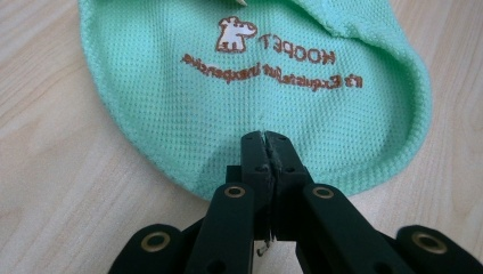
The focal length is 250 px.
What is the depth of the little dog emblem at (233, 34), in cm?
13.7
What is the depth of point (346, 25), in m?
0.140
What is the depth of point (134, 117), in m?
0.114
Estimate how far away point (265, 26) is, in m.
0.136
